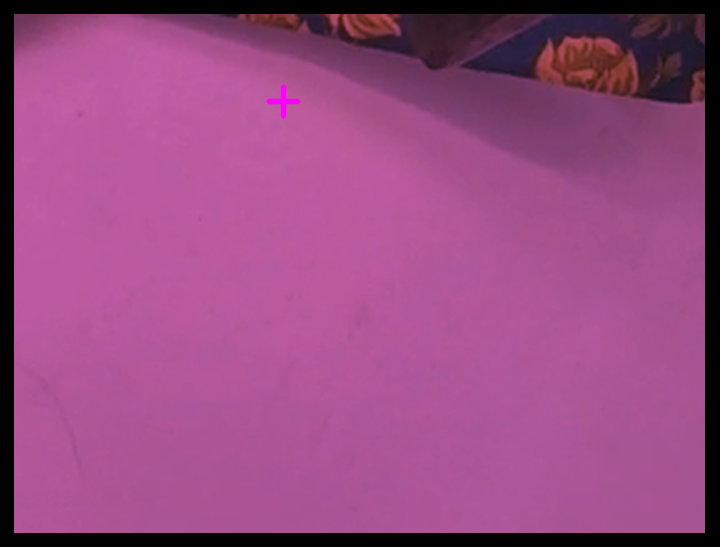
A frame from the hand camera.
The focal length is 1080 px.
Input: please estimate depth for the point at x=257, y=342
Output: 35.2 centimetres.
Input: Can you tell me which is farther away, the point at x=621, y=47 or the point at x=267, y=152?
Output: The point at x=267, y=152.
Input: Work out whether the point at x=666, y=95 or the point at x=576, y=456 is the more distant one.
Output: The point at x=576, y=456.
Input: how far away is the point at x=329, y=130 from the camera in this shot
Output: 33.9 centimetres.
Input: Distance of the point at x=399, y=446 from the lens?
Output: 36.2 centimetres.
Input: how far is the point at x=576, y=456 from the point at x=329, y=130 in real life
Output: 12.7 centimetres.
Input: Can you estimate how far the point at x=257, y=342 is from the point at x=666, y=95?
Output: 14.1 centimetres.
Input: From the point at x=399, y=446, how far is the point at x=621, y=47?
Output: 14.4 centimetres.
